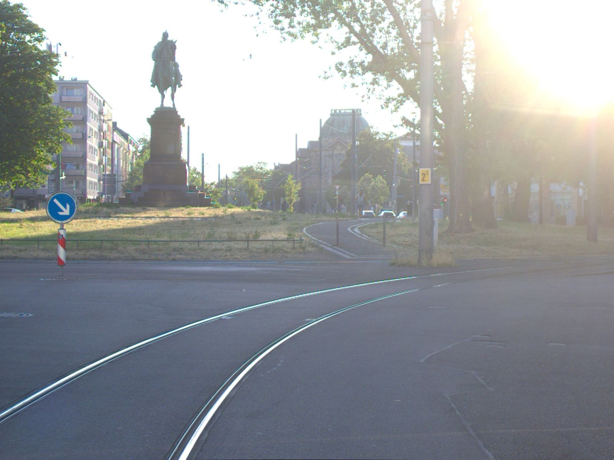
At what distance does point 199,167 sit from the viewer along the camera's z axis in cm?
7828

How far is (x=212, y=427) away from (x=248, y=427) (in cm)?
29

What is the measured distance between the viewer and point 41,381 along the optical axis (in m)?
11.4

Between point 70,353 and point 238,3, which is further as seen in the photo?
point 238,3

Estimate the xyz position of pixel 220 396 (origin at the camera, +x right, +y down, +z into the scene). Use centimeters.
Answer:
(-71, 135, 1070)

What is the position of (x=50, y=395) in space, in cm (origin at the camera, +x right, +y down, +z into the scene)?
(-209, 134, 1069)

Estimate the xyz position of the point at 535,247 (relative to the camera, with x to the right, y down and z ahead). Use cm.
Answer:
(772, 59, 4451)

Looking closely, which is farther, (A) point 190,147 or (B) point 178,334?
(A) point 190,147

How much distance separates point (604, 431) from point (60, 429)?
12.6ft

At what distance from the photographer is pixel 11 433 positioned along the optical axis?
8961 mm

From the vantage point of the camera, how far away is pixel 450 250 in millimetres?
41480

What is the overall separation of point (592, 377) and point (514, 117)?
1693 inches

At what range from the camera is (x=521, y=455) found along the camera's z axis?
8.33 m

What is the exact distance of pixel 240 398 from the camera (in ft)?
35.2

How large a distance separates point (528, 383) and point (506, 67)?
42.2 metres

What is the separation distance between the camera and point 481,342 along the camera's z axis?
15283 millimetres

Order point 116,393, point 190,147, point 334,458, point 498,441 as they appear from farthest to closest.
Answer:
1. point 190,147
2. point 116,393
3. point 498,441
4. point 334,458

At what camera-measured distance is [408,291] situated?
2495 cm

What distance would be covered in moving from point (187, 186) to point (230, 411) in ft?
225

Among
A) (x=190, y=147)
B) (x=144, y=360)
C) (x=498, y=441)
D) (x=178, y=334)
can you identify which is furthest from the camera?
(x=190, y=147)

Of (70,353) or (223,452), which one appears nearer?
(223,452)

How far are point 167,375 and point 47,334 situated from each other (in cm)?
365

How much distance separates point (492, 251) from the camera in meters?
42.0
